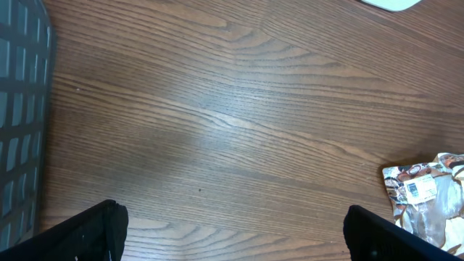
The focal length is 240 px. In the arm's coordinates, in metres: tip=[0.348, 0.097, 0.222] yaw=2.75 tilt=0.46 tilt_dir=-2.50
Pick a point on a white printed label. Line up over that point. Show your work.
White printed label: at (421, 185)
Going straight down, the gripper lands at: (190, 144)
Offset right in the image: about 0.365 m
Offset up in the image: about -0.070 m
Image right, in the arm's axes = (cos(yaw), sin(yaw)) = (cos(2.75), sin(2.75)) = (-0.924, 0.382)
Image up, in the arm's axes = (-sin(yaw), cos(yaw)) = (-0.382, -0.924)
Move = offset right * image right + offset up * image up = 0.365 * (-0.924, 0.382) + (-0.070) * (-0.382, -0.924) = (-0.311, 0.204) m
Target = tip + move = (0.348, 0.097) + (-0.311, 0.204) = (0.037, 0.301) m
Distance to move = sqrt((-0.311)^2 + 0.204^2) = 0.372 m
Already lined up (within 0.02 m)? 0.372 >= 0.02, so no
